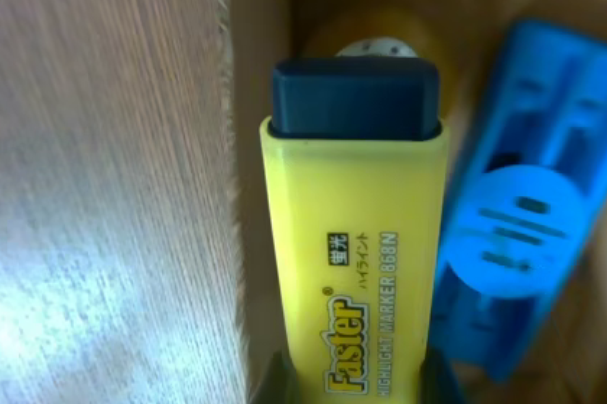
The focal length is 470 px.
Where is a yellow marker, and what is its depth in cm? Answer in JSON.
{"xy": [354, 137], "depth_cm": 6.5}
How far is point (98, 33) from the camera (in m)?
0.172
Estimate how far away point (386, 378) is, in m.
0.083
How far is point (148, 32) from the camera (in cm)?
17.3
